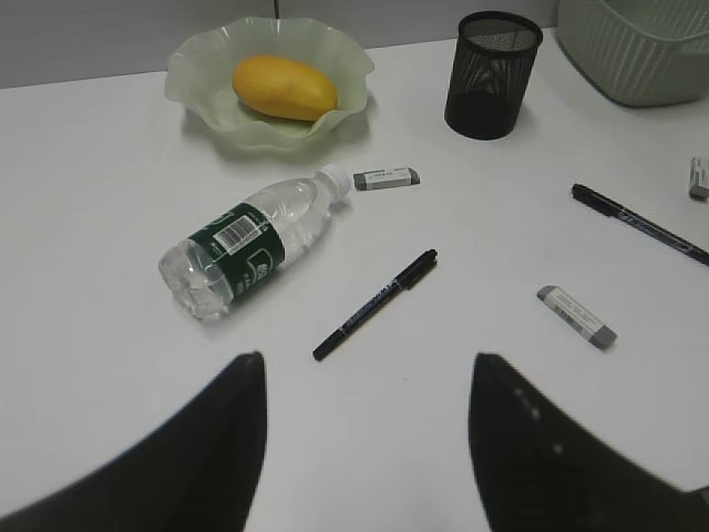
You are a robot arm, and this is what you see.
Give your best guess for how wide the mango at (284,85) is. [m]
0.061 m
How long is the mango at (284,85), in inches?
4.4 in
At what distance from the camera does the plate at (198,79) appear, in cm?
57.6 cm
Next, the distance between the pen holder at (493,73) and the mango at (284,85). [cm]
20.2 cm
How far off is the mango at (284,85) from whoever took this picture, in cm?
54.3 cm
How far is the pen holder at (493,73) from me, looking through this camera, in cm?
51.1 cm
